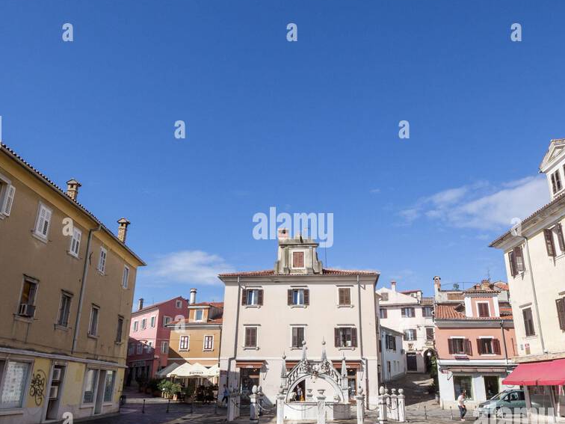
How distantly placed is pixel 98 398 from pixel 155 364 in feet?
86.6

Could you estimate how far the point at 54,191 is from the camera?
1902 cm

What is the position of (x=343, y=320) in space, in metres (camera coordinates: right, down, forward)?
(4.68, 8.38, 31.47)

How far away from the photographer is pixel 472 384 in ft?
96.7

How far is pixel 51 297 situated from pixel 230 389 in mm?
15559

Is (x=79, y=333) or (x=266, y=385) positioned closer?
(x=79, y=333)

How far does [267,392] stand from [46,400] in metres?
16.4

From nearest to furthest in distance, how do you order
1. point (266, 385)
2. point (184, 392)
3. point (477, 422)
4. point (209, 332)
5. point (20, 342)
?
point (20, 342) < point (477, 422) < point (266, 385) < point (184, 392) < point (209, 332)

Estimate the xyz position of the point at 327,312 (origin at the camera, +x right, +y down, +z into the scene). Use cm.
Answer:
(352, 790, 3194)

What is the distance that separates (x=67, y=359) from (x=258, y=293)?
53.4 feet

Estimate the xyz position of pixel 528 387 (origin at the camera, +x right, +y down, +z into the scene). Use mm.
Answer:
(13487, 9668, 21901)

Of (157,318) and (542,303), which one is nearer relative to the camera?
(542,303)

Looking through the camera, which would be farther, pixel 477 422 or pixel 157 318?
pixel 157 318

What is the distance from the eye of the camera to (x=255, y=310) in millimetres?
32595

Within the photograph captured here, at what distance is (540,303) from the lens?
2104 cm

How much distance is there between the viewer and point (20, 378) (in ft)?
52.7

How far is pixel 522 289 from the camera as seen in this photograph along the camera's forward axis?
74.8ft

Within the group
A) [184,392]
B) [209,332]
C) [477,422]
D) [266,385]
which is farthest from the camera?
[209,332]

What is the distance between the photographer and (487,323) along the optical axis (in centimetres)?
3086

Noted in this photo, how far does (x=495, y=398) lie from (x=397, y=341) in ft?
81.3

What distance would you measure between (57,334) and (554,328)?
76.5ft

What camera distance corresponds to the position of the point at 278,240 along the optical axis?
35757mm

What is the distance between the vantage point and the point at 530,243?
2251 cm
